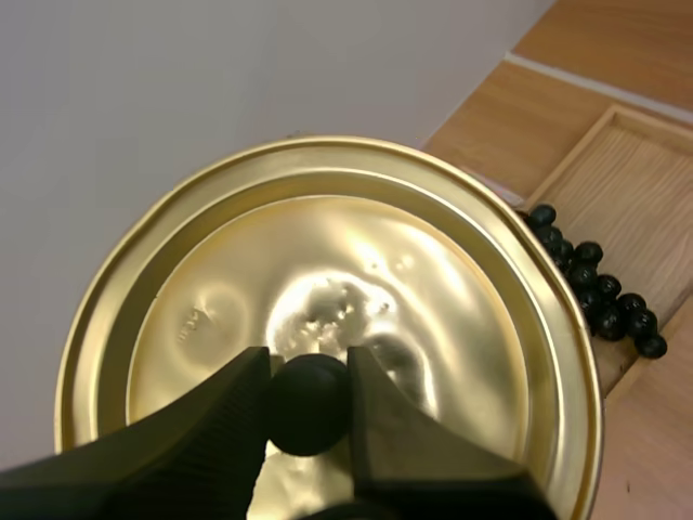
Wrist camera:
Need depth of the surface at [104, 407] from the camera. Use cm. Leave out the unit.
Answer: 14.3
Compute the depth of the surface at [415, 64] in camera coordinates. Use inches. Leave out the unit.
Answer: 16.3
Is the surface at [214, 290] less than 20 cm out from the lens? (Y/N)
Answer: Y
